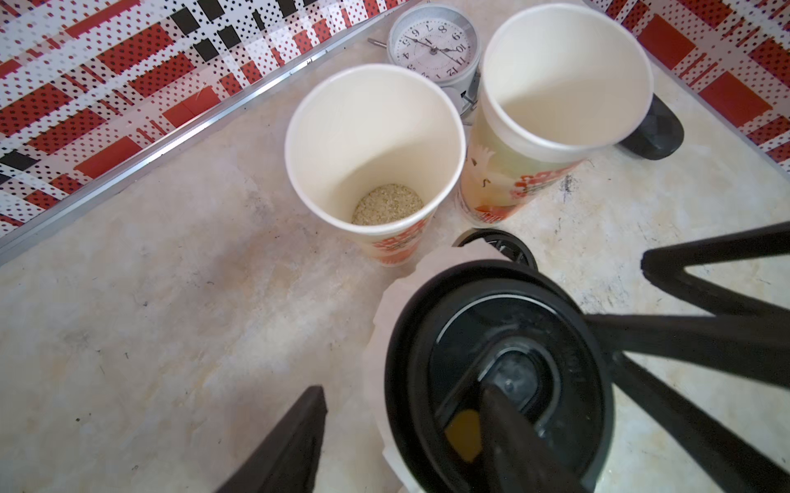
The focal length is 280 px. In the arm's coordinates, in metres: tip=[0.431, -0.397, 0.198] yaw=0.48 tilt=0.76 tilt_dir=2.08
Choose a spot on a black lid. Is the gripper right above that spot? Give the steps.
Black lid: pixel (496, 354)
Spot straight below the gripper: (399, 400)
Offset right in the picture ~ 0.033 m
Offset up in the picture ~ 0.014 m
Picture right, in the arm's axes = (cos(yaw), sin(yaw)) = (cos(0.48), sin(0.48)) = (0.887, 0.462)
Picture up, in the arm's axes = (-sin(yaw), cos(yaw)) = (-0.462, 0.887)
Move = offset right * picture right + offset up * picture up = 0.033 * (0.887, 0.462) + 0.014 * (-0.462, 0.887) = (0.023, 0.028) m
Target = tip + move = (0.431, -0.397) + (0.023, 0.028) = (0.454, -0.369) m
Distance to move = sqrt(0.023**2 + 0.028**2) = 0.036 m
Lined up (within 0.02 m)? 0.036 >= 0.02, so no
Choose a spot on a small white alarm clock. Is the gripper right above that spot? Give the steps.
Small white alarm clock: pixel (432, 42)
Spot straight below the gripper: (399, 400)
Offset right in the picture ~ 0.033 m
Offset up in the picture ~ 0.311 m
Picture right, in the arm's axes = (cos(yaw), sin(yaw)) = (cos(0.48), sin(0.48)) = (0.887, 0.462)
Picture up, in the arm's axes = (-sin(yaw), cos(yaw)) = (-0.462, 0.887)
Move = offset right * picture right + offset up * picture up = 0.033 * (0.887, 0.462) + 0.311 * (-0.462, 0.887) = (-0.114, 0.291) m
Target = tip + move = (0.431, -0.397) + (-0.114, 0.291) = (0.317, -0.106) m
Distance to move = sqrt((-0.114)**2 + 0.291**2) = 0.313 m
Lined up (within 0.02 m)? 0.313 >= 0.02, so no
